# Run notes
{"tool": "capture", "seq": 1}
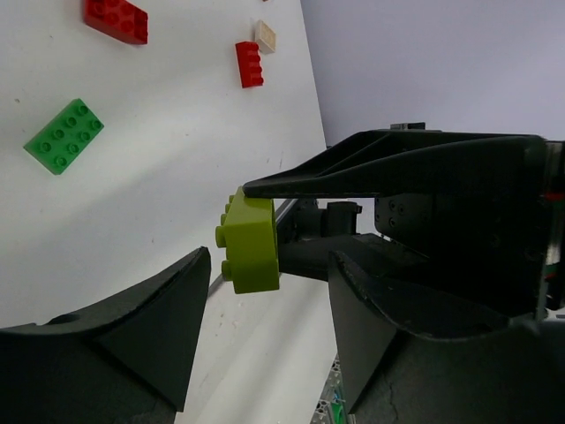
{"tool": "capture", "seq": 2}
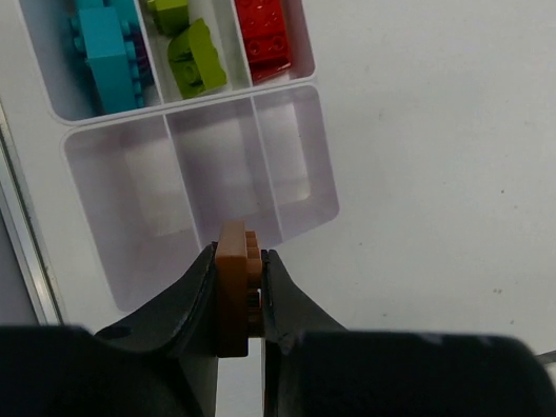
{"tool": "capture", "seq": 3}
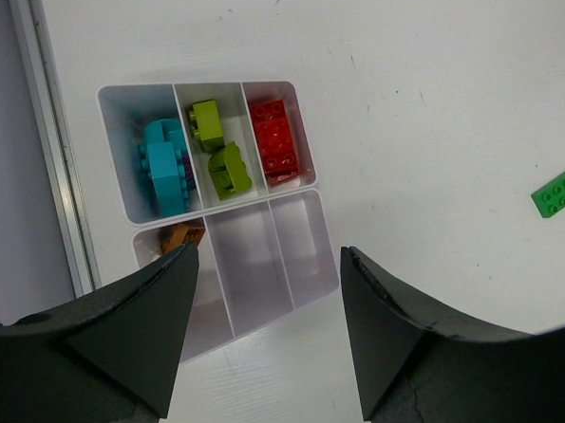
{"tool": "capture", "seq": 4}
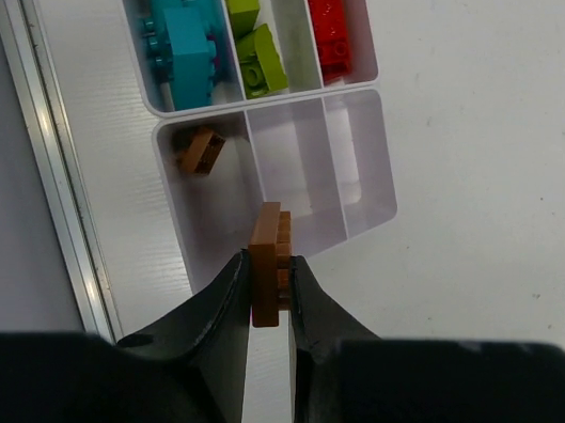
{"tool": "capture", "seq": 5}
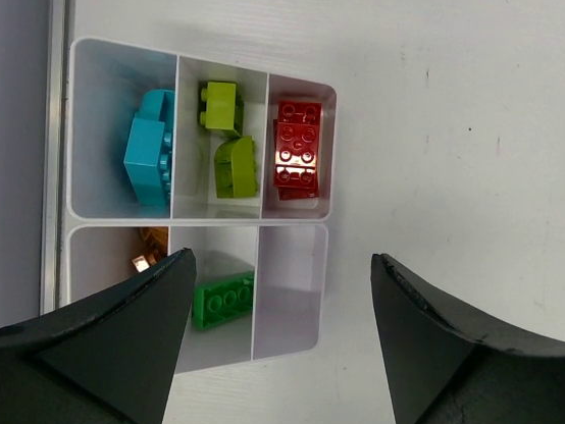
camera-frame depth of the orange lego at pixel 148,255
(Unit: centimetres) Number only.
29.9
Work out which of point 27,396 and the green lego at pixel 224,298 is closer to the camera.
point 27,396
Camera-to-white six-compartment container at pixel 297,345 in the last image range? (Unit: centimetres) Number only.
29.1
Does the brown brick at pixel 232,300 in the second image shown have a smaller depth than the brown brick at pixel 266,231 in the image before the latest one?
yes
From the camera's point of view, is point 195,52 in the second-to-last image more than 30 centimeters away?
no
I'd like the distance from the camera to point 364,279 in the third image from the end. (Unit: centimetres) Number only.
10.9
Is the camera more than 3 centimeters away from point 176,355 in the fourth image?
yes
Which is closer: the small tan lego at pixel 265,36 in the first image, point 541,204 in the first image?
point 541,204 in the first image
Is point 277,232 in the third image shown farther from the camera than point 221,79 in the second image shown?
yes
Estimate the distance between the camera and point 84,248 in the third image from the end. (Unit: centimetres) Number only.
38.2
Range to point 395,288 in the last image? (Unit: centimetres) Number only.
11.5
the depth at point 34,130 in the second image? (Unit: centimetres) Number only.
30.3
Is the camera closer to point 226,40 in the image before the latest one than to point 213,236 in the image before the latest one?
yes
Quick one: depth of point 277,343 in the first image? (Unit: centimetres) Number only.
67.0
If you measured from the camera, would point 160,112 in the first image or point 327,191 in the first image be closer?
point 327,191 in the first image
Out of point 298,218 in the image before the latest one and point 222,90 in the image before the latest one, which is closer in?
point 222,90 in the image before the latest one
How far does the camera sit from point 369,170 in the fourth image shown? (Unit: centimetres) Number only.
33.3
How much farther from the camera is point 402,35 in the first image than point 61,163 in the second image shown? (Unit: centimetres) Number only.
37.1
